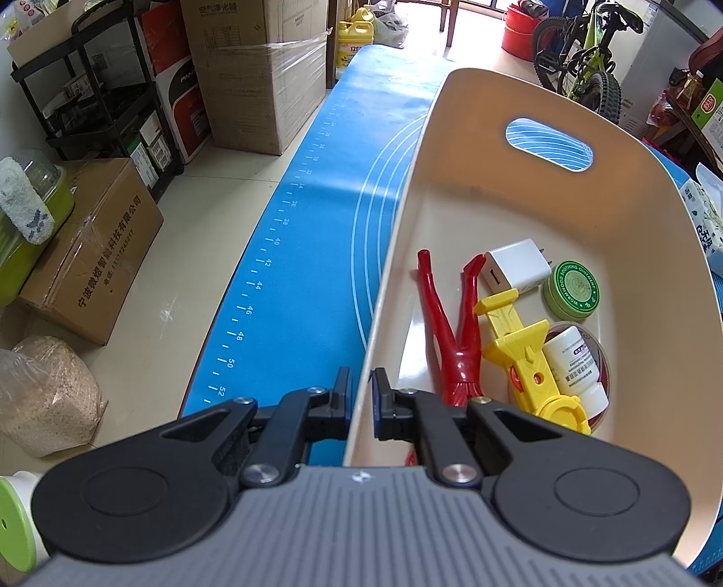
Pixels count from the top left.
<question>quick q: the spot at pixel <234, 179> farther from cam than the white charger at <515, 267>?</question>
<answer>yes</answer>
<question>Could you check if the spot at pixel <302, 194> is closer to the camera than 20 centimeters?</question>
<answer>no</answer>
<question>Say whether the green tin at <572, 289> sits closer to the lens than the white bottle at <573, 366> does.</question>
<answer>no</answer>
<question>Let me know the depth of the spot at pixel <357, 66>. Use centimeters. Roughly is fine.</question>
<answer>39 centimeters</answer>
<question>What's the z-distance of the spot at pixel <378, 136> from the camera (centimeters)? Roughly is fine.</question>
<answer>32 centimeters</answer>
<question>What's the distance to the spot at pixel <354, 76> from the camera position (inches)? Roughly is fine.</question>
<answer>15 inches</answer>
